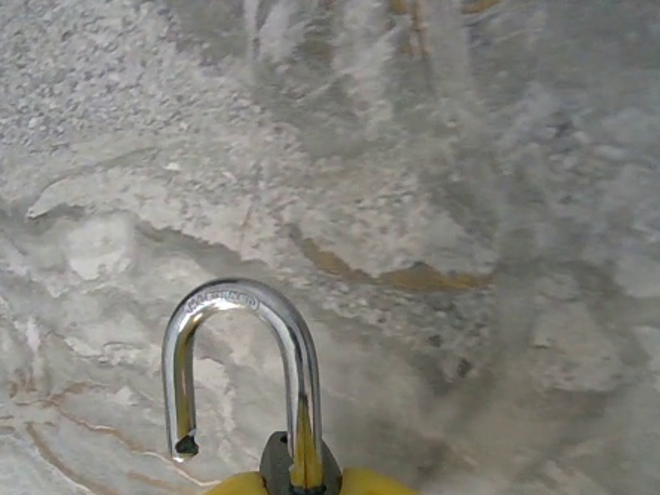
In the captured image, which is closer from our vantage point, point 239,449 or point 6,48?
point 239,449

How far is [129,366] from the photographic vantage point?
0.14m

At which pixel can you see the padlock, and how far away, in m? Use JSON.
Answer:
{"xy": [303, 377], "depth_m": 0.081}

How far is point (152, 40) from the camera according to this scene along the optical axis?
0.422ft

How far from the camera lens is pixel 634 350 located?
9.1 centimetres

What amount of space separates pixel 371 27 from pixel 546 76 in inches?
1.25

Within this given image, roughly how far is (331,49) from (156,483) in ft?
0.35

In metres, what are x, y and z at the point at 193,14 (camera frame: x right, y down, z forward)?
(-0.029, -0.049, 0.123)

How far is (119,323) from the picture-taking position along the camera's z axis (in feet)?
0.46

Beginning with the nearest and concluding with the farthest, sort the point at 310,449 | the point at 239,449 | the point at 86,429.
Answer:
the point at 310,449 → the point at 239,449 → the point at 86,429

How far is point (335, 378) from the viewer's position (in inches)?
4.49

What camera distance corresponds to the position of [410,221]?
10.6cm

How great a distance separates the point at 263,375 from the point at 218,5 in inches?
3.04

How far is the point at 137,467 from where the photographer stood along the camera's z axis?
14.0 centimetres

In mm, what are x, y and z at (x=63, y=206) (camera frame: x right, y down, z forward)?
(-68, -10, 145)

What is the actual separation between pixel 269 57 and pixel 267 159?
0.065ft

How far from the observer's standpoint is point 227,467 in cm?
12.7

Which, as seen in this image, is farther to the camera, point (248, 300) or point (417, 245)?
point (417, 245)
